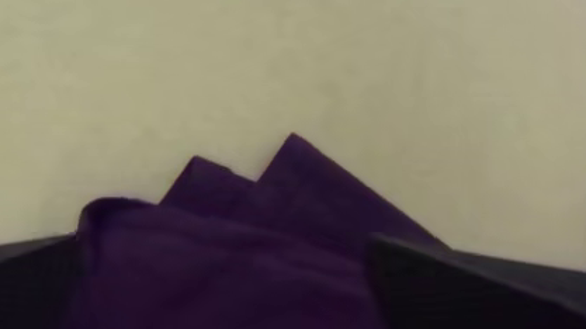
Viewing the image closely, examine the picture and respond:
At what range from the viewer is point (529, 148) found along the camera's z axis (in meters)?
0.28

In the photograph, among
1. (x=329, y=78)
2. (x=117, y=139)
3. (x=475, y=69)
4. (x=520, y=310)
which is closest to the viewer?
(x=520, y=310)

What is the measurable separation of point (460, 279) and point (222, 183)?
141 mm

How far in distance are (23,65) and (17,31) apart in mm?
21

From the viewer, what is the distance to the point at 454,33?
0.958 ft

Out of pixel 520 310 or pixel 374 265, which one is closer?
pixel 520 310

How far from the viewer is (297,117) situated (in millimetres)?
238

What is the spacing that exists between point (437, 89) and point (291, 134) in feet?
0.34

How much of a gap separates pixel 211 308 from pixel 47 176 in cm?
9.3

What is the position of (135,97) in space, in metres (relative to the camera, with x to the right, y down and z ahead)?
(-0.073, -0.031, 0.216)

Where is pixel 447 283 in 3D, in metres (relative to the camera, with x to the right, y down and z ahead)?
(0.028, 0.021, 0.082)

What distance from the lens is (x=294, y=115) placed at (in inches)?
9.37

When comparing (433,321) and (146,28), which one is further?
(146,28)

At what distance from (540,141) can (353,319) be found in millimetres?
185

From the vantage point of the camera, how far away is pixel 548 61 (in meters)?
0.32

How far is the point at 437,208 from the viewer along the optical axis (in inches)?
9.71

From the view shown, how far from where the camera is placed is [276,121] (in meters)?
0.23

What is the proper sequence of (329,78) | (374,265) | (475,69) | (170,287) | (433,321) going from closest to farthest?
(433,321), (374,265), (170,287), (329,78), (475,69)

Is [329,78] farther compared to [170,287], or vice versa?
[329,78]

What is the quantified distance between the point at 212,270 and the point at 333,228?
0.198 ft

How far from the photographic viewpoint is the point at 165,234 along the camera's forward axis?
0.18 m

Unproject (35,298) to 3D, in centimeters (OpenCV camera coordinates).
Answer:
(-4.8, 2.7, 8.1)

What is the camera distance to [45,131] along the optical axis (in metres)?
0.20
